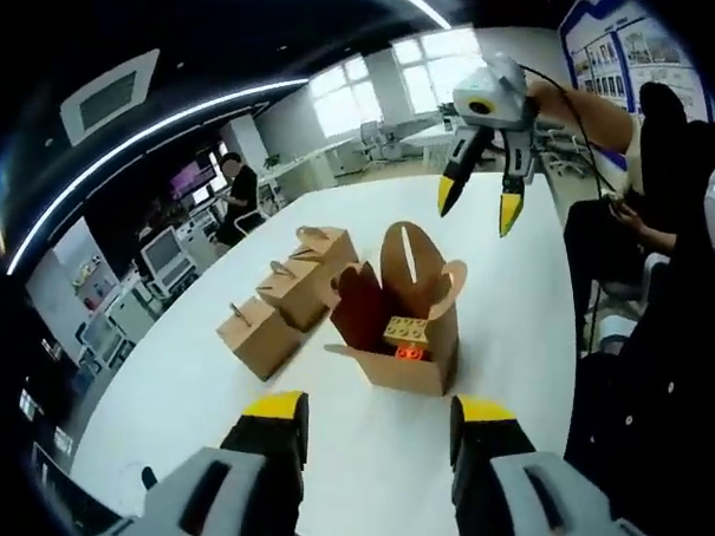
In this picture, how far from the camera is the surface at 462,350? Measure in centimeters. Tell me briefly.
The surface at 462,350 appears at a camera distance of 29.2 cm.
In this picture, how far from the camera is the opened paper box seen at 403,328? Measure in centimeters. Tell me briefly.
The opened paper box seen at 403,328 appears at a camera distance of 27.9 cm.
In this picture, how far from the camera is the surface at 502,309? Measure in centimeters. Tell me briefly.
The surface at 502,309 appears at a camera distance of 31.7 cm.
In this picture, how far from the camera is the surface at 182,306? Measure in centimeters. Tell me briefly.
The surface at 182,306 appears at a camera distance of 75.9 cm.
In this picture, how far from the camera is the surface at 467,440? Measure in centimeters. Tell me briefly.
The surface at 467,440 appears at a camera distance of 6.8 cm.
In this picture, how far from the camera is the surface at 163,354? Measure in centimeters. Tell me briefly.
The surface at 163,354 appears at a camera distance of 54.3 cm.
